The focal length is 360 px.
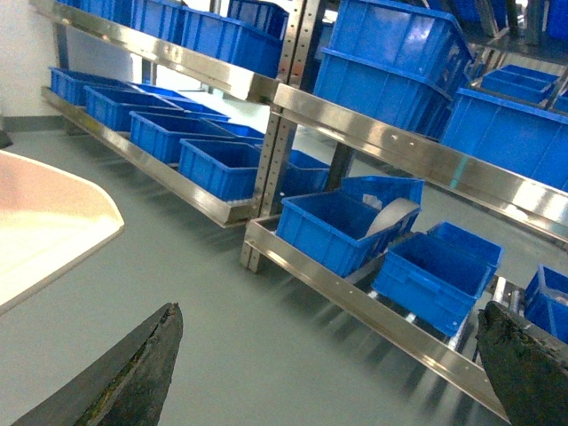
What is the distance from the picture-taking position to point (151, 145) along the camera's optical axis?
1.83 metres

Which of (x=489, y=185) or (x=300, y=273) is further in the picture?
(x=300, y=273)

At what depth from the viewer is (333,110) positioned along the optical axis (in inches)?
44.02

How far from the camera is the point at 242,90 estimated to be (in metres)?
1.32

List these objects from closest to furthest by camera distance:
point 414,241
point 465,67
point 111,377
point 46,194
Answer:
point 111,377, point 46,194, point 465,67, point 414,241

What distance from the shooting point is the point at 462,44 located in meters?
1.12

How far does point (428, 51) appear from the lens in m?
0.97

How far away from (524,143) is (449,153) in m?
0.17

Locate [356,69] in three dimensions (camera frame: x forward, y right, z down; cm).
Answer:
(108.8, 20.2, -46.4)

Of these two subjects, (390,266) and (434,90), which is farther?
(390,266)

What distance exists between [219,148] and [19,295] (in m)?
1.76

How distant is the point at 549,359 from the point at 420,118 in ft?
3.59

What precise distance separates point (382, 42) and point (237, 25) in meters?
0.55

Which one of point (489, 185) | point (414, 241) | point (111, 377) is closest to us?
point (111, 377)

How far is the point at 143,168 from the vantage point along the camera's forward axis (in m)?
1.87

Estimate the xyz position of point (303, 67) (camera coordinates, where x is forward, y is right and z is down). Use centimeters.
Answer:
(129.7, 4.9, -56.3)

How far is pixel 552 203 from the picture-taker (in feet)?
2.71

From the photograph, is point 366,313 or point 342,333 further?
point 342,333

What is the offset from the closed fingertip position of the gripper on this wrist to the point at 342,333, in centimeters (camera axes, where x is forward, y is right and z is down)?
(145.9, 21.8, 47.4)

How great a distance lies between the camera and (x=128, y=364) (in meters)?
0.07

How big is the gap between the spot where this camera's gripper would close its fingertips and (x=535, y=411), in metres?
0.05

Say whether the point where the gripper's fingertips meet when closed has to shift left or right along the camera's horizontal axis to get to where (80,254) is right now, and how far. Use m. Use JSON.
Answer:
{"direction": "left", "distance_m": 0.161}

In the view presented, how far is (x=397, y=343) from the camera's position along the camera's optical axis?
1.18 meters

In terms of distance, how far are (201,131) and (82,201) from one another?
6.964 ft

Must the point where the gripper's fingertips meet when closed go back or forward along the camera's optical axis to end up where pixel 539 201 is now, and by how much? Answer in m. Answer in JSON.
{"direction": "forward", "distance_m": 0.738}

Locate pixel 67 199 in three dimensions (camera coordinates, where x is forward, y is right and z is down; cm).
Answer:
(28.6, -18.1, -1.7)

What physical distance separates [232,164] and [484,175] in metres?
1.42
